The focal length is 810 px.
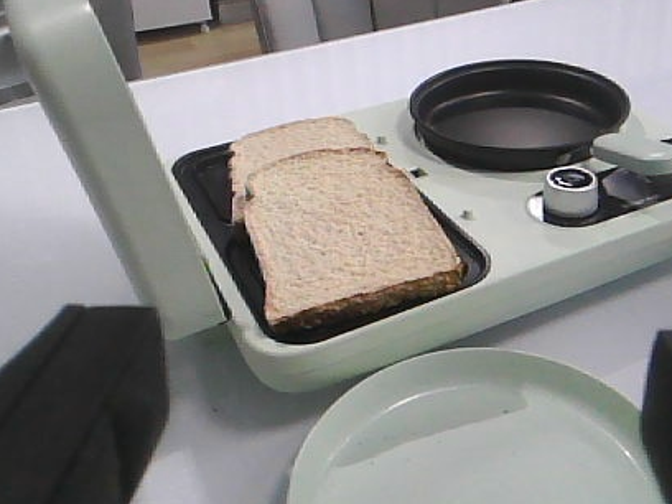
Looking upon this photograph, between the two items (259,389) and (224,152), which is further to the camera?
(224,152)

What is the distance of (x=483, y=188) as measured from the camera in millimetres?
528

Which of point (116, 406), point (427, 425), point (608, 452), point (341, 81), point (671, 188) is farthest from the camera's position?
point (341, 81)

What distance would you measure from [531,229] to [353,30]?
104.6cm

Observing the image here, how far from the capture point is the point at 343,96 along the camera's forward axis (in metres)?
0.825

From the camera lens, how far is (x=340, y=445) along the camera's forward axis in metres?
0.424

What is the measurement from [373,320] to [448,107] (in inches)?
10.43

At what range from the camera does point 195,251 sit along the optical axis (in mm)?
357

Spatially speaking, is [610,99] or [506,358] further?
[610,99]

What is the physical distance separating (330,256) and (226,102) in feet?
1.407

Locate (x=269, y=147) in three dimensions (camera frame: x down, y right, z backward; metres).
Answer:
(-0.075, -0.047, -0.577)

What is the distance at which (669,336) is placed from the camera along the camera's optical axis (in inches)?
3.88

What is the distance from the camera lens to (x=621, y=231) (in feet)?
1.546

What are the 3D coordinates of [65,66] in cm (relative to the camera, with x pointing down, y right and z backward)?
(-6.8, -9.9, -30.4)

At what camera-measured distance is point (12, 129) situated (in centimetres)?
82.8

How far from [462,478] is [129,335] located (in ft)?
1.091

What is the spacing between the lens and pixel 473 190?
1.729 feet

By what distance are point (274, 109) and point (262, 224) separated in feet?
1.181

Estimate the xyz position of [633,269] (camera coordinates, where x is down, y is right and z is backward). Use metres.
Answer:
(0.011, 0.185, -0.493)

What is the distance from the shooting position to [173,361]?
1.653ft

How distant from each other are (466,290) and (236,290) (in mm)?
129

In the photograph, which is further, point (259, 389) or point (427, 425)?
point (259, 389)

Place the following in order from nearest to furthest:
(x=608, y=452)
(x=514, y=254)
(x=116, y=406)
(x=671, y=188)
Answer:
1. (x=116, y=406)
2. (x=608, y=452)
3. (x=514, y=254)
4. (x=671, y=188)
